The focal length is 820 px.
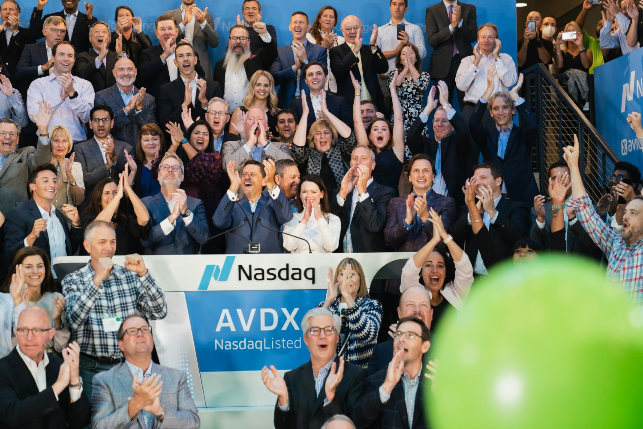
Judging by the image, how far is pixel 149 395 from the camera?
4465mm

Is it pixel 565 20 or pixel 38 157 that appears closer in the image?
pixel 38 157

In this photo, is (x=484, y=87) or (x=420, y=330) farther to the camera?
(x=484, y=87)

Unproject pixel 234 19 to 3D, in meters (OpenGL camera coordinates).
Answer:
(-0.98, 2.19, -9.27)

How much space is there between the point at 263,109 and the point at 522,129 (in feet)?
7.52

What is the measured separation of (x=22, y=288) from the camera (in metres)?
4.95

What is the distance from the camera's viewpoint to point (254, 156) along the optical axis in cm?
682

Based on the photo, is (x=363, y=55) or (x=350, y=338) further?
(x=363, y=55)

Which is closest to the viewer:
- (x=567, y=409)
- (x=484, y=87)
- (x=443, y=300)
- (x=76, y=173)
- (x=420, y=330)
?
(x=567, y=409)

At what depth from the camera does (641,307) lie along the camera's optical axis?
10.5 ft

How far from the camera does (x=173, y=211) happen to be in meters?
5.78

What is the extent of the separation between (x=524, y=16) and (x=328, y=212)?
9.55 m

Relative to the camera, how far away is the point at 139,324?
15.6ft

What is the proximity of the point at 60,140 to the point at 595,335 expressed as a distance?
508 cm

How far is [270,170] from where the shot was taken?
20.4ft

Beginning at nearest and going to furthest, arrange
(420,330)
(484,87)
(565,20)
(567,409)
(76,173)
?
(567,409), (420,330), (76,173), (484,87), (565,20)

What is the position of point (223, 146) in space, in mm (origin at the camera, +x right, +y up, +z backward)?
(-827, 574, -6906)

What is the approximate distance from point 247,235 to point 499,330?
312 cm

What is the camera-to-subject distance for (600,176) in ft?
25.8

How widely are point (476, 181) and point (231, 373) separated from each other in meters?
2.37

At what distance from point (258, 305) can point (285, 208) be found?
3.43 ft

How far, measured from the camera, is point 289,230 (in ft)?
19.2

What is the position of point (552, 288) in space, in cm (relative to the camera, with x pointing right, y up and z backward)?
(82, -26, -292)
